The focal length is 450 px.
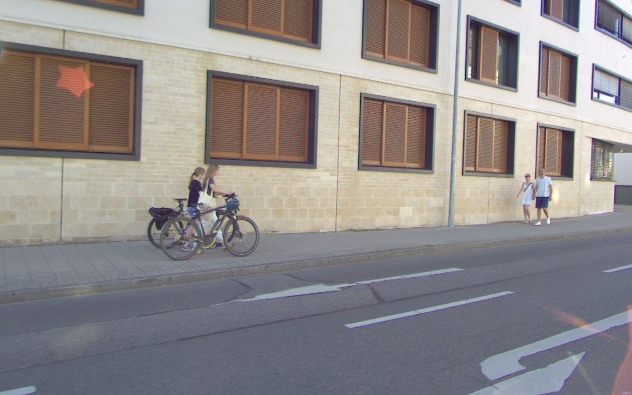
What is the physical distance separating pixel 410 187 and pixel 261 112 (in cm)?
537

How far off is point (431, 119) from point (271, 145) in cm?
563

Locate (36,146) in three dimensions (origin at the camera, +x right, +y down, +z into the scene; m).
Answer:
(-5.54, -0.96, 8.60)

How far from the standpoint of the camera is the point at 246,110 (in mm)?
10843

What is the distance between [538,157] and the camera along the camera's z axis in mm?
18294

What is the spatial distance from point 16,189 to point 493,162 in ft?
48.4

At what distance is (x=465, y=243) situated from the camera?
11.1m

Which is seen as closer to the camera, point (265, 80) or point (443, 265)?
point (443, 265)

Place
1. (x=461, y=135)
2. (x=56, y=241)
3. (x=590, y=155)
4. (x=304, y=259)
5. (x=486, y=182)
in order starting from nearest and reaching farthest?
(x=304, y=259), (x=56, y=241), (x=461, y=135), (x=486, y=182), (x=590, y=155)

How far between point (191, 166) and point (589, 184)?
19.7 m

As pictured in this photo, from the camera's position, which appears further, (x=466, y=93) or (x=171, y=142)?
(x=466, y=93)

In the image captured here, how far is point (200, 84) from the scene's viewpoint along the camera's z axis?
9.97 metres

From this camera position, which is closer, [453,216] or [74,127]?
[74,127]

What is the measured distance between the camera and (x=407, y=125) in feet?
45.2

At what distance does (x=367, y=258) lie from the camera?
356 inches

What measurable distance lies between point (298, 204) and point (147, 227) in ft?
12.4

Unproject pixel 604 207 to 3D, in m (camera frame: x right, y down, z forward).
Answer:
(14.70, 0.50, 23.54)

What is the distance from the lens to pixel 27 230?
8.51m

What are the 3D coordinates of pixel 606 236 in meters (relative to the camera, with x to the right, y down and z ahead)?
(8.59, 1.10, 13.71)

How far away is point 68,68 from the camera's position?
879cm

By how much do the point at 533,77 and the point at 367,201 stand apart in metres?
9.44

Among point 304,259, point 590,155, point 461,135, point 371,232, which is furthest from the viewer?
point 590,155

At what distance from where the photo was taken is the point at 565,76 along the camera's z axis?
19349 millimetres
